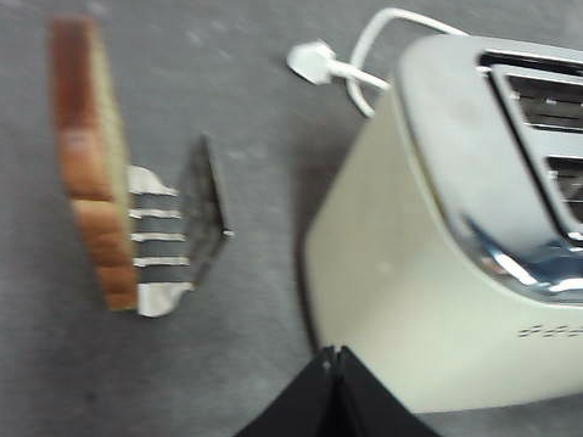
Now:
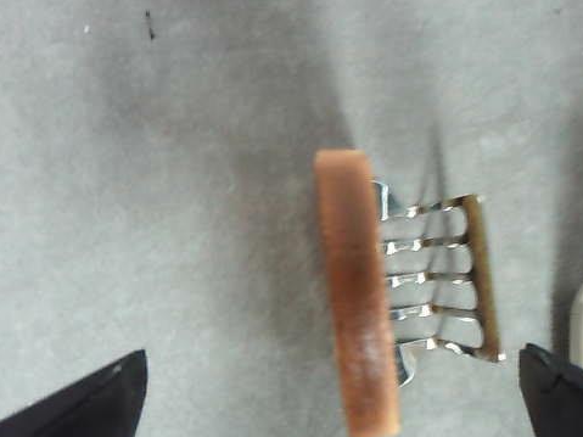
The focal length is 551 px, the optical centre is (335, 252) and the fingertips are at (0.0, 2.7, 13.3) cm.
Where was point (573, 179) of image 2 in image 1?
[301, 182]
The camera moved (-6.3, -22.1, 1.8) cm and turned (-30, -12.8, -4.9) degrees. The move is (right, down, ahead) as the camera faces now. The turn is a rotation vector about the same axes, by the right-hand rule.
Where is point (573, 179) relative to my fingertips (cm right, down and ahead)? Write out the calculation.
Same point in image 1: (301, 182)
Lens distortion: small
Corrected for the turn = (301, 182) rotated by (30, 12.8, 4.9) degrees = (458, -169)
Parallax in y = -169 - 179 = -348 px
Pixels from centre = -169 - 252 = -421 px
Depth = (focal length * move down - pixels from centre * move ahead) / parallax = (551 * (-22.1) - (-421) * 1.8) / (-348) = (-12177.1 - (-757.8)) / (-348) = -11419.3 / (-348) = 32.8 cm
Right of the camera = (x - centre x) * depth / focal length = (573 - 335) * 32.8 / 551 = 14.2 cm
Down from the camera = (y - centre y) * depth / focal length = (179 - 252) * 32.8 / 551 = -4.3 cm
From the fingertips = (right, down, depth) - fingertips = (14.2, -4.3, 32.8) - (0.0, 2.7, 13.3) = (14.2, -7.0, 19.5) cm
Would the fingertips close on that exact spot? no
